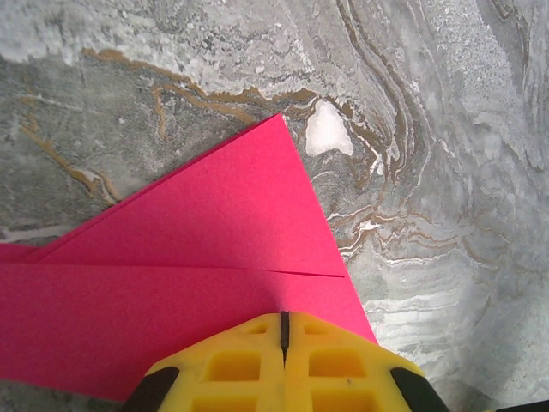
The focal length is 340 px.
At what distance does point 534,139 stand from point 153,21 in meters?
0.262

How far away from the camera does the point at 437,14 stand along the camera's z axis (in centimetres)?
14.9

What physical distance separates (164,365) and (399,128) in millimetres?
115

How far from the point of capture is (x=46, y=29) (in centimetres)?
6.2

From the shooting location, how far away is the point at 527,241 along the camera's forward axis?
22.8cm

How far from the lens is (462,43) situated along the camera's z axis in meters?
0.164

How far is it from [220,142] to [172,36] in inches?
1.02

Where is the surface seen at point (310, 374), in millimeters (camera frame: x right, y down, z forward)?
(7, 35, 71)

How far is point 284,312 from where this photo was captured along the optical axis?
0.088 metres

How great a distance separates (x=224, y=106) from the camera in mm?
85

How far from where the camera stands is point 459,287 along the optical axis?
0.166 meters

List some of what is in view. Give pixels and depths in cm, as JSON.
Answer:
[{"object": "pink layers", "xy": [215, 223], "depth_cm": 7.6}]

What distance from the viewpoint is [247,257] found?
0.266 feet

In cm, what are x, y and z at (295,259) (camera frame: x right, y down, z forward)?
(0.5, 1.5, 9.2)

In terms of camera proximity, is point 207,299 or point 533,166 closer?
point 207,299

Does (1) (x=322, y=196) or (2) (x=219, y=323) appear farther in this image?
(1) (x=322, y=196)

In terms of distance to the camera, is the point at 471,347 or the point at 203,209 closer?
the point at 203,209

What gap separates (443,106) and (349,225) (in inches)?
3.25
